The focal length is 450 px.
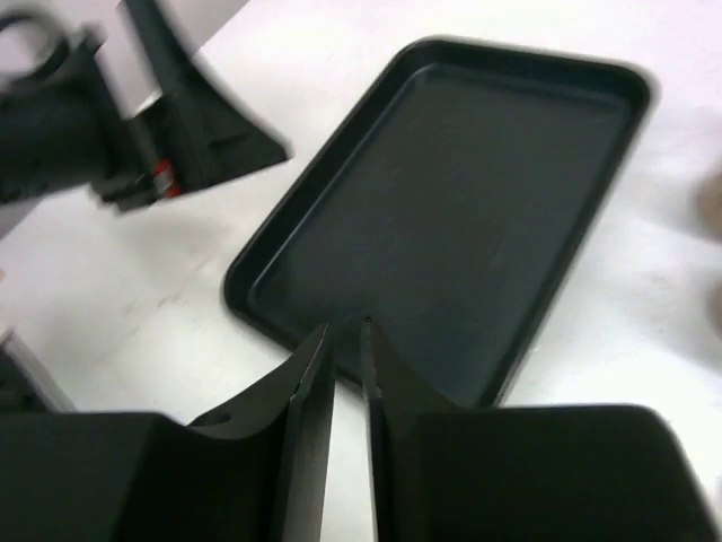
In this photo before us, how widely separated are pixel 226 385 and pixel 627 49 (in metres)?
0.458

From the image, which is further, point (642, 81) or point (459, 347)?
point (642, 81)

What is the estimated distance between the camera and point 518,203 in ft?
1.163

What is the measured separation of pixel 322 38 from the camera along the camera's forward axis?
1.778ft

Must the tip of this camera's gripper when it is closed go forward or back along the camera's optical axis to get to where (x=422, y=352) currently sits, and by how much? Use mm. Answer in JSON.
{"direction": "forward", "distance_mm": 166}

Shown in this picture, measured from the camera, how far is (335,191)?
41.3 centimetres

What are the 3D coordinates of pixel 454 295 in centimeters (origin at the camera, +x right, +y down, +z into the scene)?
(6.8, 1.5, 33.1)

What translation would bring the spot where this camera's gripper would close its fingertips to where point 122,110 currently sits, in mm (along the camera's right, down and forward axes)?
(-124, -108, 87)

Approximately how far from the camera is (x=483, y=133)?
0.399m

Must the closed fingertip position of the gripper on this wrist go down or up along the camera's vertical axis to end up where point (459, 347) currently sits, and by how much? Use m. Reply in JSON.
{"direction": "down", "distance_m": 0.031}

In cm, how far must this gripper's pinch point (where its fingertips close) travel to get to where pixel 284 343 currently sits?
19.6

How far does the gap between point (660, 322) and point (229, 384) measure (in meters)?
0.308

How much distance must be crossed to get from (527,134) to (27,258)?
1.787ft

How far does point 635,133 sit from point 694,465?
228 millimetres

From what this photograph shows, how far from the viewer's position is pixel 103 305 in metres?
0.427

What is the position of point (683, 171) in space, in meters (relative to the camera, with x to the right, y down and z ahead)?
(0.240, -0.078, 0.329)

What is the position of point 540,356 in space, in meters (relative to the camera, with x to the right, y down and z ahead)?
(0.118, 0.054, 0.293)

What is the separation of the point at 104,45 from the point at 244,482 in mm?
695

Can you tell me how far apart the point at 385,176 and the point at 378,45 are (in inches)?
7.78

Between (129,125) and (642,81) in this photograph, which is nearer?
(129,125)

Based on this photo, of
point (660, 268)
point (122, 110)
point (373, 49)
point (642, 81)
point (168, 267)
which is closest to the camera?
point (122, 110)

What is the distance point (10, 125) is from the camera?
0.676ft

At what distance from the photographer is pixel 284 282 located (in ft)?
1.244

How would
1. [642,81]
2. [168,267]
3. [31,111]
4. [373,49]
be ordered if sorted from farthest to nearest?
1. [373,49]
2. [168,267]
3. [642,81]
4. [31,111]

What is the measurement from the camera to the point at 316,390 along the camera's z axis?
100 millimetres

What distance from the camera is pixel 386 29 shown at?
51.5cm

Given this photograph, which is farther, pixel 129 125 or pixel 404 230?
pixel 404 230
